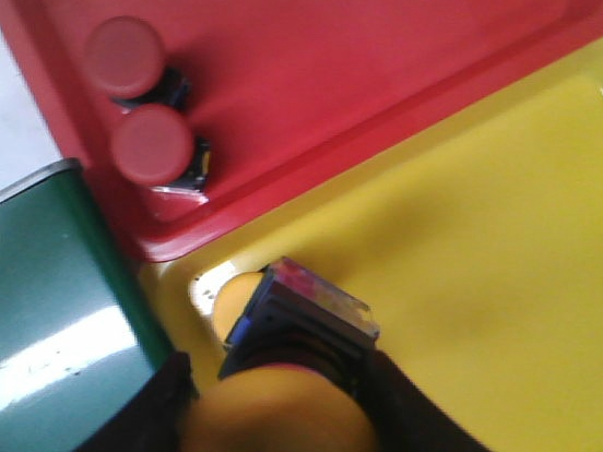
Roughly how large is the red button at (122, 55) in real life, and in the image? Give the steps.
Real size ~ 3.9 cm
Edge pixels: (91, 34), (159, 80)
Apparent size = sqrt((159 - 91)**2 + (80 - 34)**2) = 82 px
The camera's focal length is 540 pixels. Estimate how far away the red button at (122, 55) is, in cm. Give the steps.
Distance from the camera = focal length * real size / apparent size = 540 * 3.9 / 82 = 25.7 cm
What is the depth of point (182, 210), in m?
0.33
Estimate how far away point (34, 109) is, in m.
0.34
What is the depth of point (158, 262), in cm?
30.3
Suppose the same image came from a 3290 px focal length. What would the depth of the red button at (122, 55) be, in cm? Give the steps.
Distance from the camera = focal length * real size / apparent size = 3290 * 3.9 / 82 = 156.5 cm
